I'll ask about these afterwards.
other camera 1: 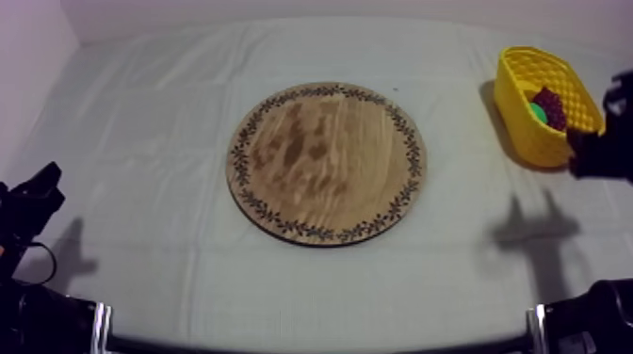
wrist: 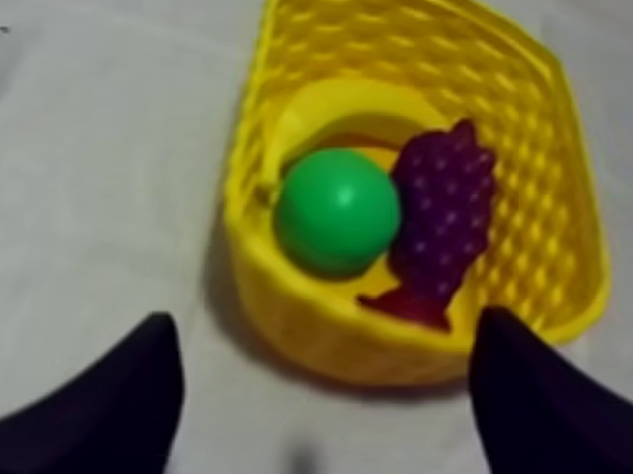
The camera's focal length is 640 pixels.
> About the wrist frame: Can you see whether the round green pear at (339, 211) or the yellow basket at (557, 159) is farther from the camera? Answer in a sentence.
Comparing the round green pear at (339, 211) with the yellow basket at (557, 159), the object at greater depth is the yellow basket.
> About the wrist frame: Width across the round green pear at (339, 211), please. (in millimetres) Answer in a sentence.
Side to side, the width of the round green pear at (339, 211) is about 60 millimetres.
